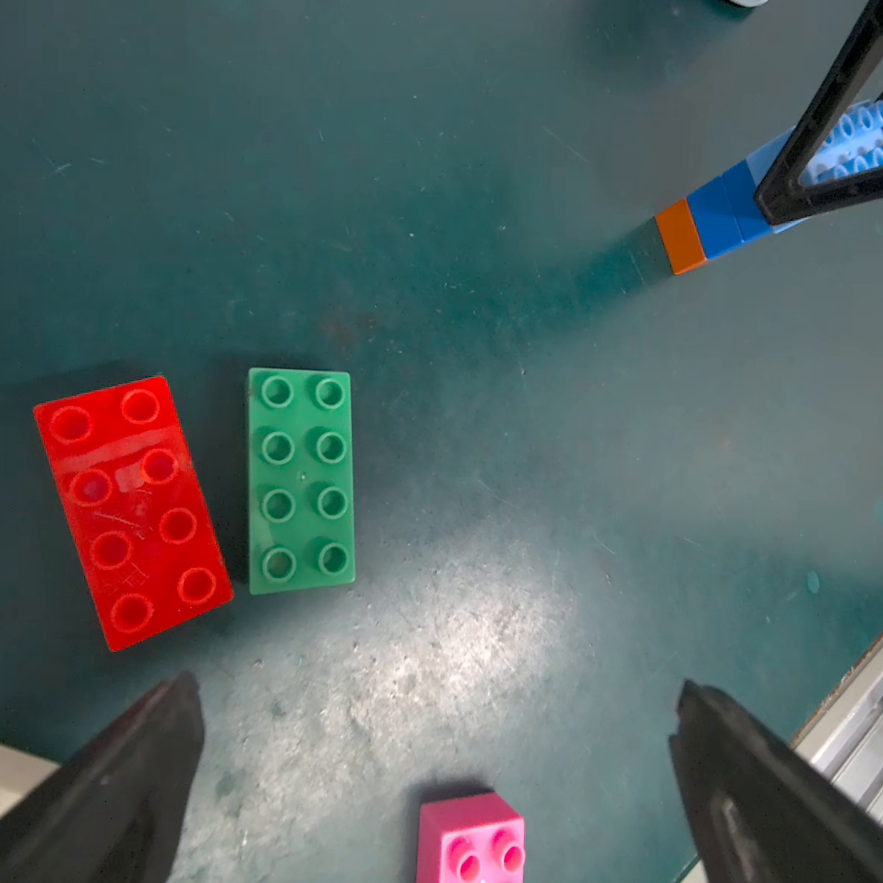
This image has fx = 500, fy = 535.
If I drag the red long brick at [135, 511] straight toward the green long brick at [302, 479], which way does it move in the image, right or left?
right
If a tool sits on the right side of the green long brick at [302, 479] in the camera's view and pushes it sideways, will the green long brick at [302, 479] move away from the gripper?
yes
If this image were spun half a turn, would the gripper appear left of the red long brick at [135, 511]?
yes
